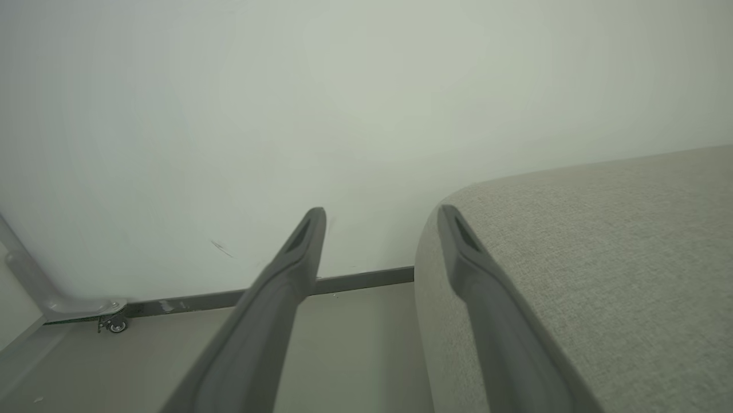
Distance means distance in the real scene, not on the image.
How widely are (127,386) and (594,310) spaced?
82.9cm

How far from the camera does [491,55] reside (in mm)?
478

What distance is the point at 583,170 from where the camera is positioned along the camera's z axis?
0.357 metres

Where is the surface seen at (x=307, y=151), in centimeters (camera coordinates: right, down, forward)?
(-12.2, -15.4, 56.4)

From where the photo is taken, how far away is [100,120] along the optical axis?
524mm

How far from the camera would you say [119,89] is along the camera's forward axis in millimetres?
498

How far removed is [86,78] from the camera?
48.6 cm

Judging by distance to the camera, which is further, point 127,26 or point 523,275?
point 127,26

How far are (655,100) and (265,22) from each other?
0.717 metres

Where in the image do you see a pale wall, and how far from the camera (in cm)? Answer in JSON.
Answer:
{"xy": [287, 86], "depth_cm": 50.3}

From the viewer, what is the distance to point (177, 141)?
54.8 cm

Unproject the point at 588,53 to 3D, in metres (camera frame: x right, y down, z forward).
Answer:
(0.378, -0.301, 0.472)

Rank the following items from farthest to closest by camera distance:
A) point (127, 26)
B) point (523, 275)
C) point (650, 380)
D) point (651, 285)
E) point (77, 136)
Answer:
point (77, 136) > point (127, 26) > point (523, 275) > point (651, 285) > point (650, 380)

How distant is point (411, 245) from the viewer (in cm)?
68.9

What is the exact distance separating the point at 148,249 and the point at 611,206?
2.832 ft

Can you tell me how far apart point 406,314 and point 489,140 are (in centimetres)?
42.1

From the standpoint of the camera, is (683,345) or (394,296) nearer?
(683,345)

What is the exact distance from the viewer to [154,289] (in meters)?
0.730
